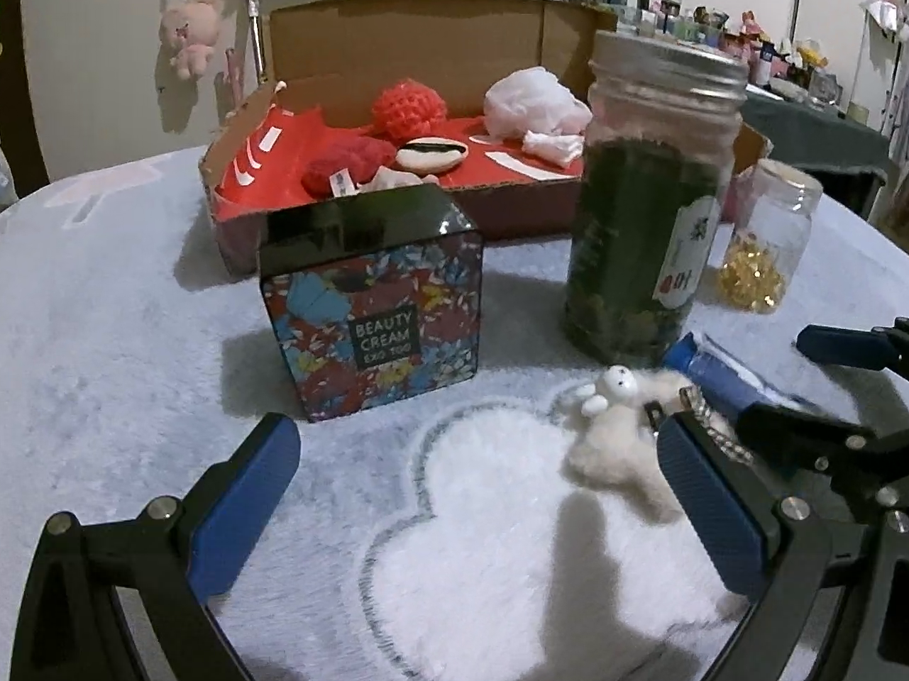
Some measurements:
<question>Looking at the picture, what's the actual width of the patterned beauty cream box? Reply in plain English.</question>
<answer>Just about 67 mm.</answer>
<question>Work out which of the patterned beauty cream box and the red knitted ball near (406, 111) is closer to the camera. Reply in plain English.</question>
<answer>The patterned beauty cream box sits closer.</answer>
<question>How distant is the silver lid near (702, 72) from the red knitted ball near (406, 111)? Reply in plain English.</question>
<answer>Roughly 278 mm.</answer>
